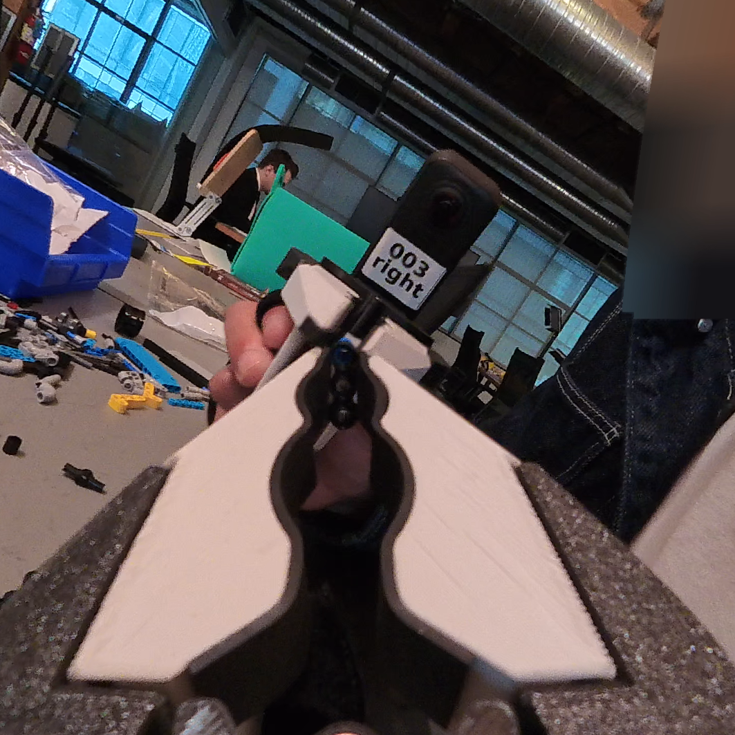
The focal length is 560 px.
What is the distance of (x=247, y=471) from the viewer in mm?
91

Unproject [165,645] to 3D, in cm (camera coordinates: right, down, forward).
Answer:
(-2.4, 3.3, 6.3)

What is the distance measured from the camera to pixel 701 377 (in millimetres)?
309

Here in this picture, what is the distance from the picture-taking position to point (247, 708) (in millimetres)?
69

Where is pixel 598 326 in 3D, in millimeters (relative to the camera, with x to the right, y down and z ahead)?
(168, -27, 419)

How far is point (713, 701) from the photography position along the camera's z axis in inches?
2.35

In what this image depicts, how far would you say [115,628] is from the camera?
0.065m

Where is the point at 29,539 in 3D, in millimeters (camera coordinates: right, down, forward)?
(-157, 80, 246)

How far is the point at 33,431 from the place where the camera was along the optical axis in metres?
0.328

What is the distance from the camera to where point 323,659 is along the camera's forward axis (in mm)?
256

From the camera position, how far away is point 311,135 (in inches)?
69.14

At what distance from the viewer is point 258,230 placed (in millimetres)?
1476
